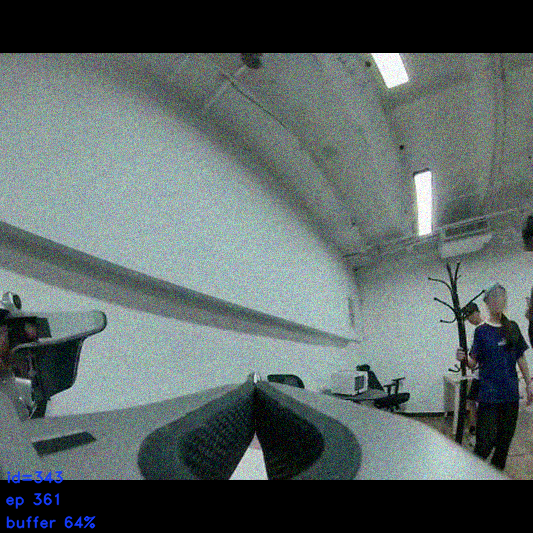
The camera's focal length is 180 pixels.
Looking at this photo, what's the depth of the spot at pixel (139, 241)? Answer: Roughly 0.80 meters.
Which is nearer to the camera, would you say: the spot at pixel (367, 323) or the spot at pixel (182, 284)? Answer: The spot at pixel (182, 284).
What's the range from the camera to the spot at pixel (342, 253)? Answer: Roughly 3.48 meters.
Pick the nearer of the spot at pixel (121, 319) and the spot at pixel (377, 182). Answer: The spot at pixel (121, 319).
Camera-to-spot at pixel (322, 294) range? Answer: Roughly 2.31 meters.
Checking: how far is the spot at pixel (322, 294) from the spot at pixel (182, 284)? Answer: Roughly 1.86 meters.
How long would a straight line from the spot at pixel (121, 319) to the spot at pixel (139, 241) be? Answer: Roughly 0.40 meters.
